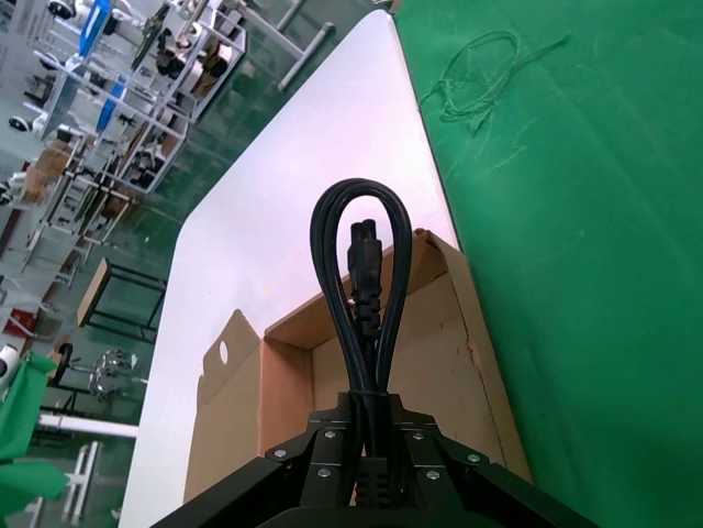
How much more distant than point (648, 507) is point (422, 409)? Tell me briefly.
Point (422, 409) is farther by 9.7 cm.
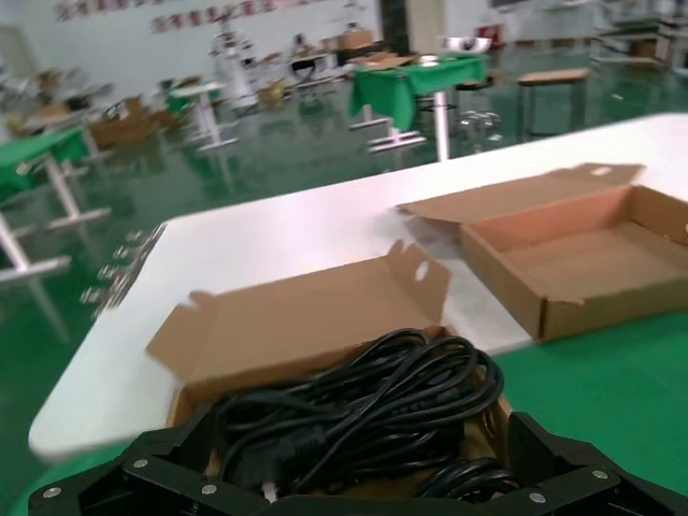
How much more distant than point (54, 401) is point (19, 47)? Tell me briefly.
Point (19, 47) is farther by 535.5 cm.
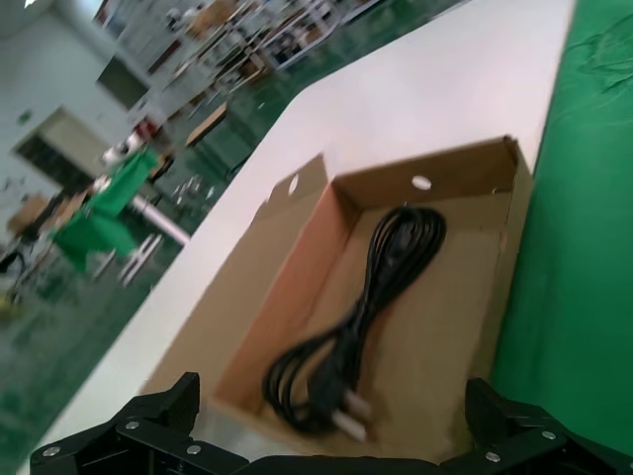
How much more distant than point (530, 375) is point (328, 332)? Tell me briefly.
Point (328, 332) is farther by 7.3 cm.
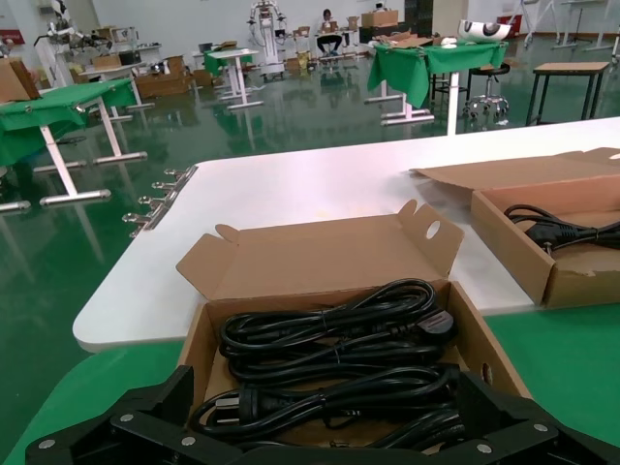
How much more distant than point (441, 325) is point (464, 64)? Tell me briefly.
Point (464, 64) is farther by 226.0 cm.
